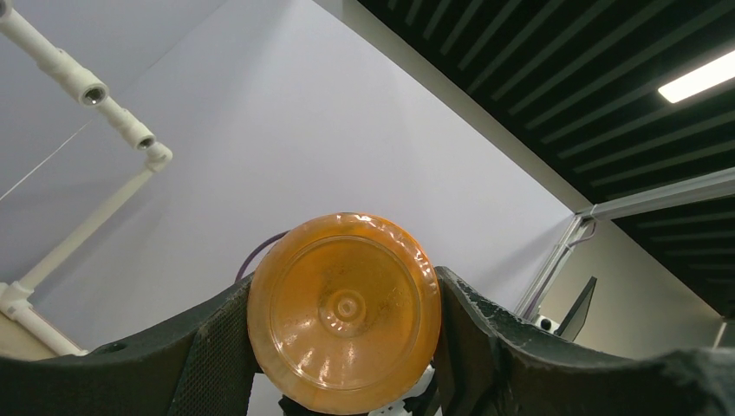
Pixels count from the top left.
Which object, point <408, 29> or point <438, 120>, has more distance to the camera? Point <408, 29>.
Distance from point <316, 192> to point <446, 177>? About 31.9 centimetres.
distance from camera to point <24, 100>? About 67.6 centimetres.
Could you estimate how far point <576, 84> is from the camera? About 270.6 centimetres.
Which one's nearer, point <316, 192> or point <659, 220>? Point <316, 192>.
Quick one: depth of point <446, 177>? About 92.1 centimetres.
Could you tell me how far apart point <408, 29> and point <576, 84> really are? About 141.5 centimetres.
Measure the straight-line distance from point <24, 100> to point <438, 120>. About 84.7 centimetres.
